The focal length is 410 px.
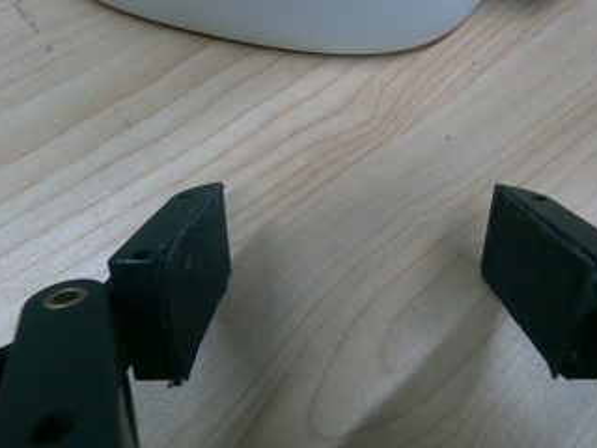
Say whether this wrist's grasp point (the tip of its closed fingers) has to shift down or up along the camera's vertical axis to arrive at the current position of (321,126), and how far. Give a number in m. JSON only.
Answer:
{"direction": "up", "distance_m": 0.033}

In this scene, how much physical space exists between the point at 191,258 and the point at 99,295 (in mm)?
16

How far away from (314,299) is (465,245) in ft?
0.144

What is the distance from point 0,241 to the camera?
11.6 centimetres

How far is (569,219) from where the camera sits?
0.068 m

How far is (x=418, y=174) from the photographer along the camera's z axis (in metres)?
0.118

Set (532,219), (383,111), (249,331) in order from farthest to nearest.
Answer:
(383,111), (249,331), (532,219)

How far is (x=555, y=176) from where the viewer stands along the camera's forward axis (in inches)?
4.52

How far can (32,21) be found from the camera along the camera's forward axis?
15.3cm

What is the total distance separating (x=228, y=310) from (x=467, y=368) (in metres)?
0.060

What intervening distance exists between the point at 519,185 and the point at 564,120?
3.1 centimetres

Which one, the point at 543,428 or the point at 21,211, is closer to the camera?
the point at 543,428

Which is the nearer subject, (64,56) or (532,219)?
(532,219)

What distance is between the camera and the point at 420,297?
10.2cm

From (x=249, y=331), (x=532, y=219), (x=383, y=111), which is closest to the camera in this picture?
(x=532, y=219)

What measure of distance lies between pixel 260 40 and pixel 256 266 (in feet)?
0.259

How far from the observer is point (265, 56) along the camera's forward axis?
14.0 centimetres

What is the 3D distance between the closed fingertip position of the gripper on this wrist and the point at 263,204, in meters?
0.030

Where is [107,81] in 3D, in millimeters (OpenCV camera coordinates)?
(-63, -47, 139)

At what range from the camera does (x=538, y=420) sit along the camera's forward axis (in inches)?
3.45

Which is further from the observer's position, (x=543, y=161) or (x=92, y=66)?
(x=92, y=66)

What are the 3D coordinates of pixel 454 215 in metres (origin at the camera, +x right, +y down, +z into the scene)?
(0.044, -0.002, 0.111)

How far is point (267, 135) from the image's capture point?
12.6 centimetres

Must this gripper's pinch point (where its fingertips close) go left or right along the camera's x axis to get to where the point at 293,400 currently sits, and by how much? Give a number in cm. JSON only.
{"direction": "left", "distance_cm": 2.0}

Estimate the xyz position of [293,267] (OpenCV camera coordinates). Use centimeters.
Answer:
(-0.1, 1.2, 10.8)

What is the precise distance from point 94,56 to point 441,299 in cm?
13.8

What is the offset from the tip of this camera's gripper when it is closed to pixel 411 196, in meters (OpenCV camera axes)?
(0.014, -0.010, 0.004)
